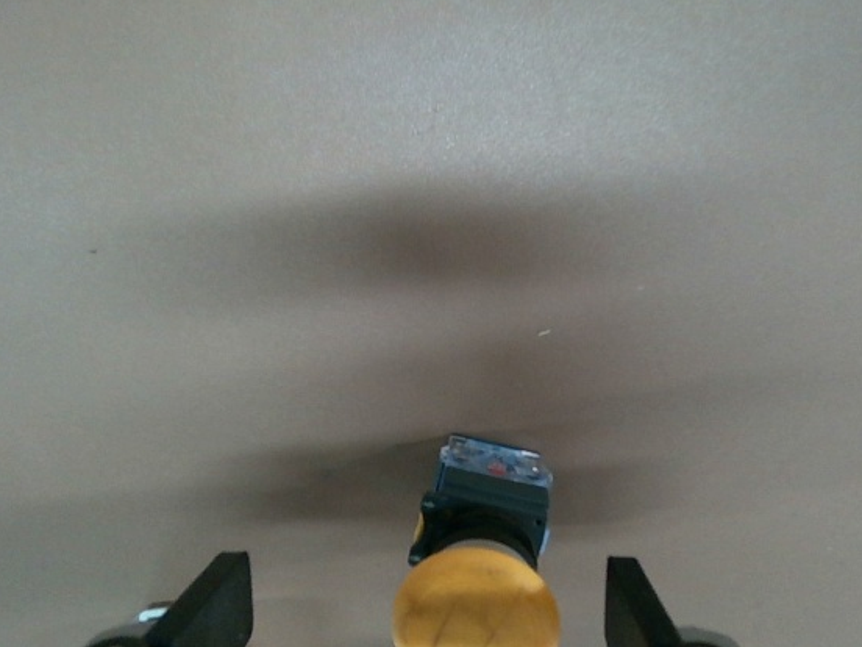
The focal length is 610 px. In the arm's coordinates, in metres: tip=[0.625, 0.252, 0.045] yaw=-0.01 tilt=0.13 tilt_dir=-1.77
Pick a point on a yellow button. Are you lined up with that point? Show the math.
Yellow button: at (475, 614)
Spot straight below the gripper: (434, 572)
Offset right in the image ≈ 0.012 m
Offset up in the image ≈ 0.009 m, ignoring height (the point only appears below the landing spot because of the viewpoint)
Image right, in the arm's axes = (cos(yaw), sin(yaw)) = (cos(-0.01), sin(-0.01)) = (1.000, -0.010)
Image up, in the arm's axes = (-sin(yaw), cos(yaw)) = (0.010, 1.000)
Move = offset right × image right + offset up × image up = 0.012 × (1.000, -0.010) + 0.009 × (0.010, 1.000) = (0.012, 0.009) m
Goal = tip + move = (0.625, 0.252) + (0.012, 0.009) = (0.637, 0.261) m
Distance to move = √(0.012² + 0.009²) = 0.015 m
Lined up (within 0.02 m)? 0.015 < 0.02, so yes
